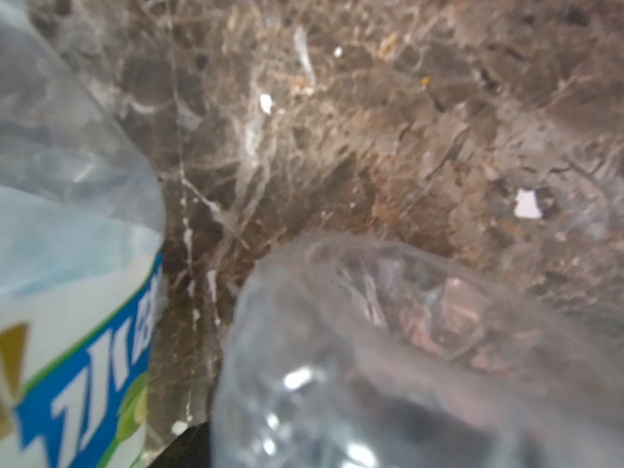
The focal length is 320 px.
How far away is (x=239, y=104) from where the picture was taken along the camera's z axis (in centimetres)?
8.1

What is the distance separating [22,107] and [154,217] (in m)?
0.039

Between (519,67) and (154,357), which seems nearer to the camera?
(519,67)

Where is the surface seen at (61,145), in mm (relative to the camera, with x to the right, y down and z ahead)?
(-62, -20, 88)

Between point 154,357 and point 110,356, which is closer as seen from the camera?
point 110,356

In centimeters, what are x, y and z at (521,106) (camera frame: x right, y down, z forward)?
(4.8, -2.7, 7.2)

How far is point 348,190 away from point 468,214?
0.030m

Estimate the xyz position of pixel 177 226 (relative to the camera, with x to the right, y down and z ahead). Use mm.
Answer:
(-35, -1, 88)

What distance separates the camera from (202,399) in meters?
0.097

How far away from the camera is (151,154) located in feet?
0.282

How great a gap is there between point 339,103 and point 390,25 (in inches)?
0.73

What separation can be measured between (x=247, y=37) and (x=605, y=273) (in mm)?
102

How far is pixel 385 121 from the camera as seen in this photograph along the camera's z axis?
7.7 cm

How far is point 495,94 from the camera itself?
2.86 inches

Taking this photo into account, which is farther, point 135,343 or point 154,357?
point 154,357

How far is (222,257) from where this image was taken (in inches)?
3.48

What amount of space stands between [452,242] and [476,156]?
2.0 cm

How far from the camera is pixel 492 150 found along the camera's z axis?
75 millimetres

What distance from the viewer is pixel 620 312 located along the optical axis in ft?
0.252

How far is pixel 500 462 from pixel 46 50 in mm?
142

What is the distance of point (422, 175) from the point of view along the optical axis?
78mm
